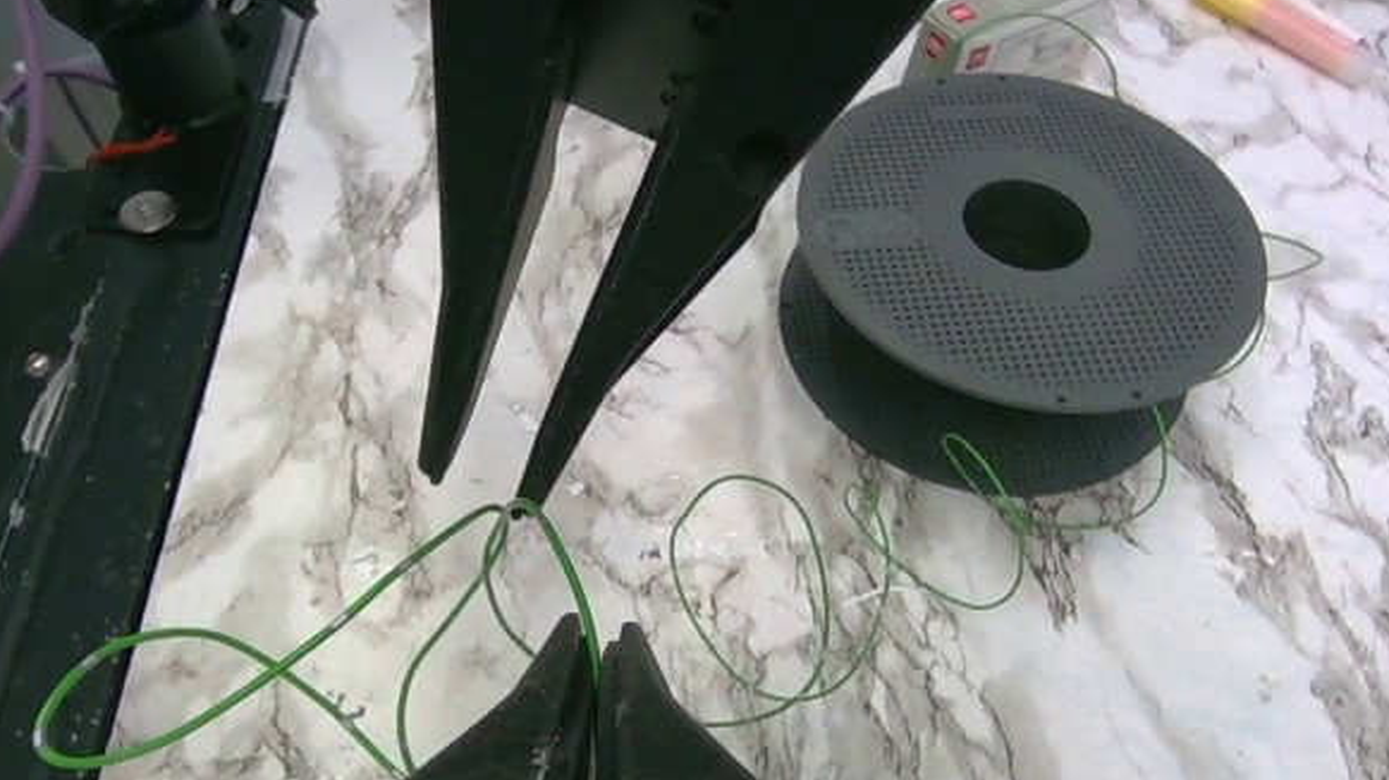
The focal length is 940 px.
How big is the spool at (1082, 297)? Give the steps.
Physical size: about 18.6 cm
Opposite edges: (799, 246), (1253, 328)
Size in pixels = sqrt((1253 - 799)^2 + (328 - 246)^2) = 461 px
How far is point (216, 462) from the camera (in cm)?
41.9
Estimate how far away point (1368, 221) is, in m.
0.499
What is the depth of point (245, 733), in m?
0.360
